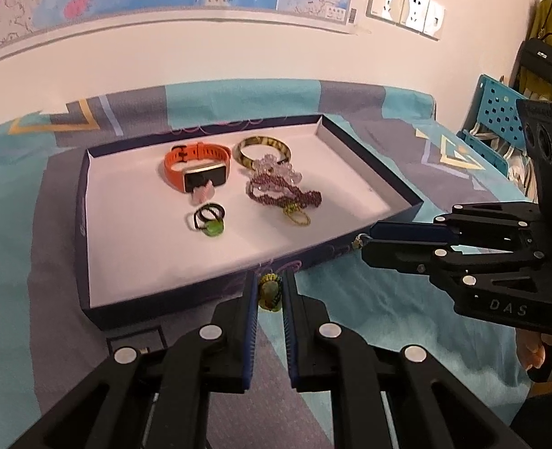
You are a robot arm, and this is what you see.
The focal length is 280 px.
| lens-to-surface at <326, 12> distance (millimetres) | 344 |
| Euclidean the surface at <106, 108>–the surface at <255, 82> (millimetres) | 221 |
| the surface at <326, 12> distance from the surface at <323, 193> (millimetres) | 313 |
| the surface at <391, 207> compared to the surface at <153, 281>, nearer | surface at <153, 281> |
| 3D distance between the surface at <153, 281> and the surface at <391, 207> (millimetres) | 242 |
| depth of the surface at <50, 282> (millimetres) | 157 |
